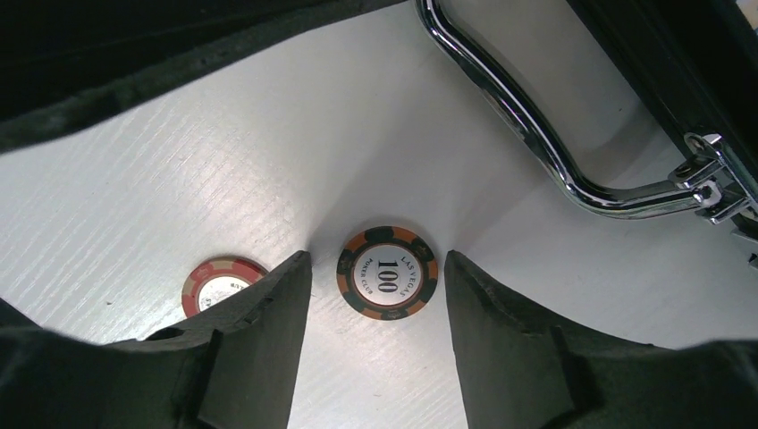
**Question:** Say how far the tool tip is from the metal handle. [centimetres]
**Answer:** 9.4cm

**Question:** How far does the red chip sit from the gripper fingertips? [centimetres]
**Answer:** 6.3cm

